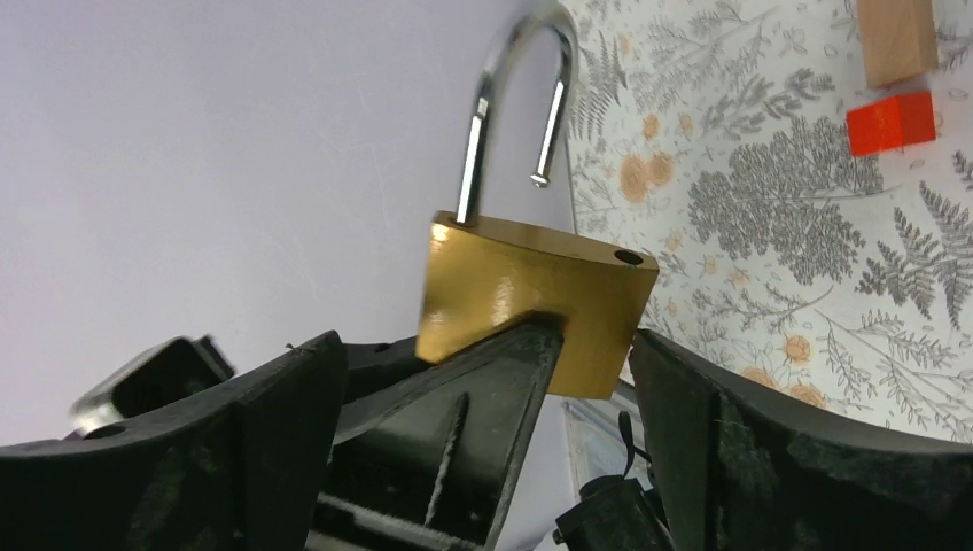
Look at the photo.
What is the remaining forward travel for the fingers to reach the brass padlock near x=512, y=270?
around 1.1 centimeters

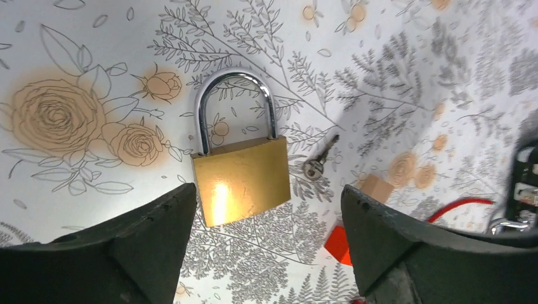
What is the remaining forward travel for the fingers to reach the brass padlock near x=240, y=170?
around 2.6 centimeters

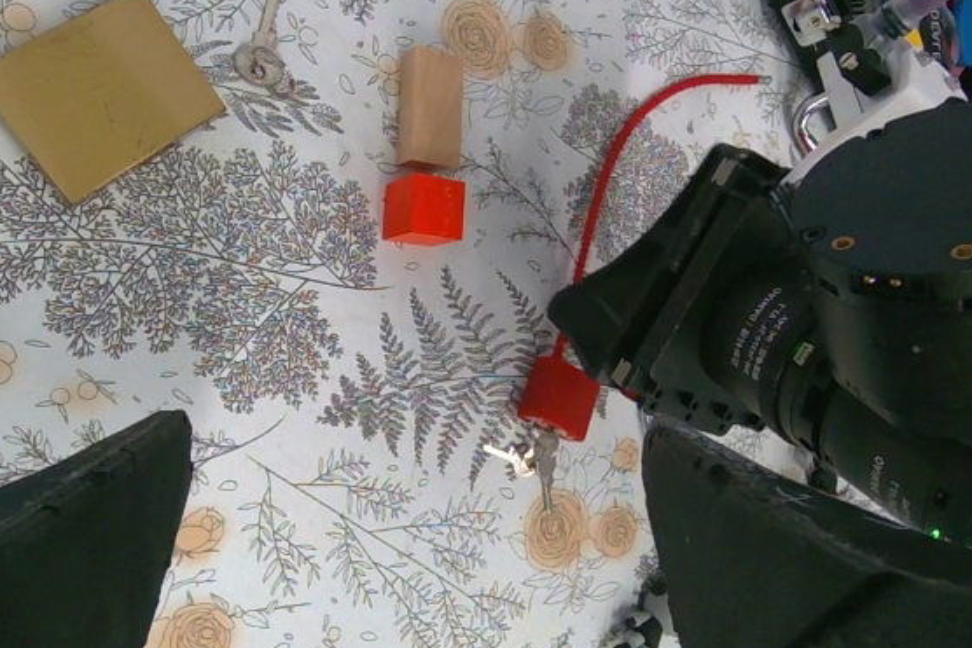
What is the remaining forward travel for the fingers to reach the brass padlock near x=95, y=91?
around 14.1 centimeters

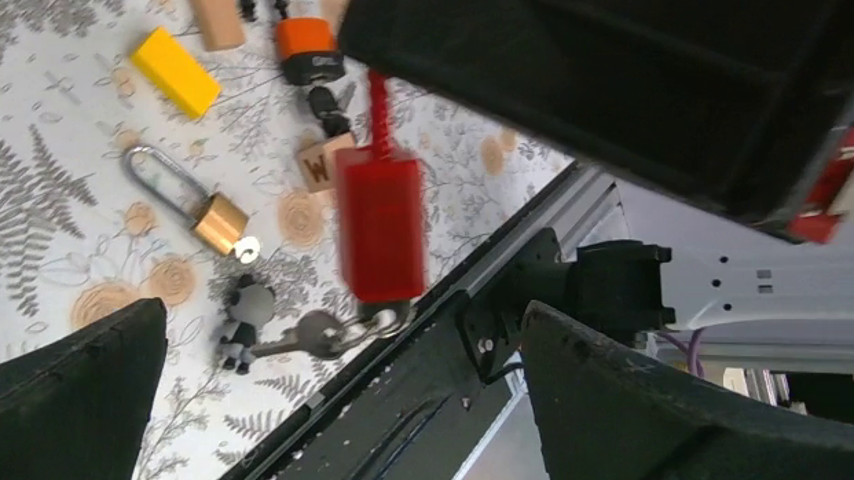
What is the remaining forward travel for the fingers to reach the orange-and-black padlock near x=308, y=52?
around 27.2 centimeters

